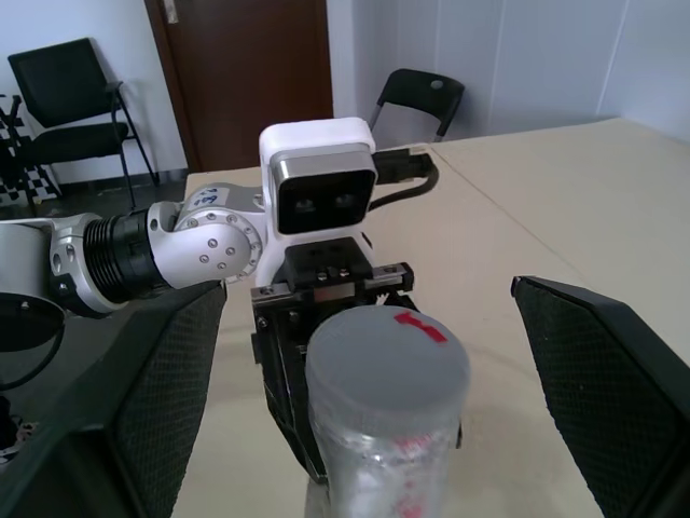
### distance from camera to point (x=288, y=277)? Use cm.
19.2 centimeters

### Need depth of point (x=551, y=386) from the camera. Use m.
0.086 meters

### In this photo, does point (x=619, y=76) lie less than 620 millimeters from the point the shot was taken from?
No

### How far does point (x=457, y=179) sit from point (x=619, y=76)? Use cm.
49.6 centimeters

